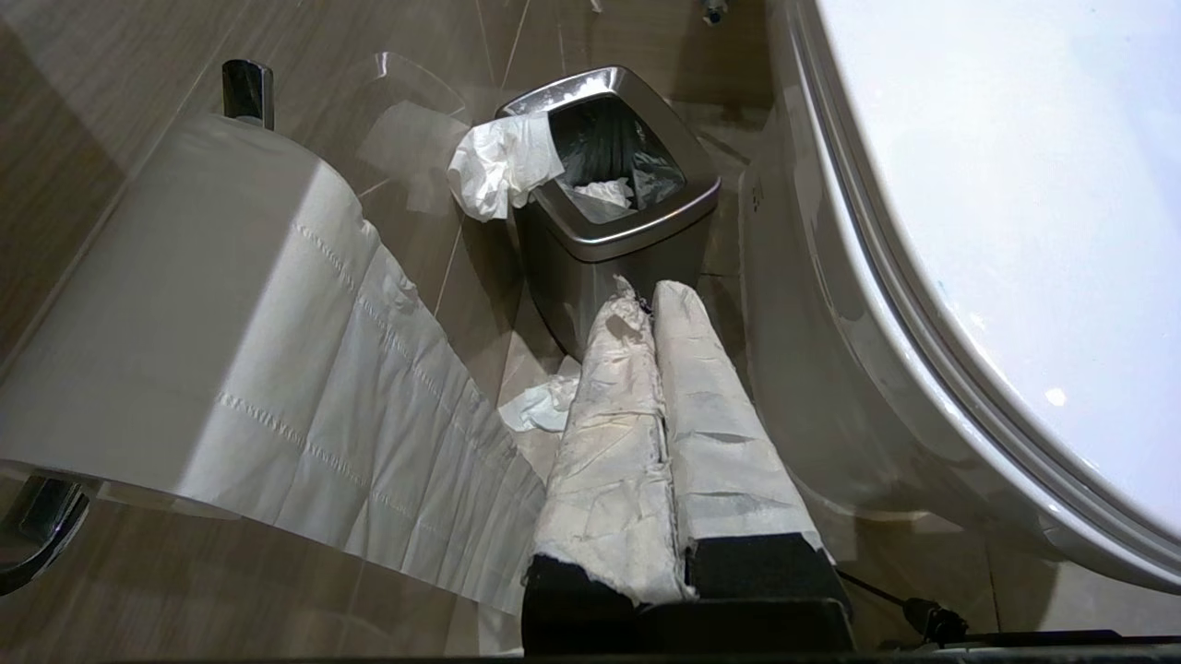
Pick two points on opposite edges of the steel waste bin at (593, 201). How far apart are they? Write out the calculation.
Physical size ≈ 21.2 cm
Edges: (519, 244), (699, 141)
Apparent size = √((699 − 519)² + (244 − 141)²) = 207 px
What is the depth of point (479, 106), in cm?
59.3
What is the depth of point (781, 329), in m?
0.685
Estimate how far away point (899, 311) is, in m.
0.355
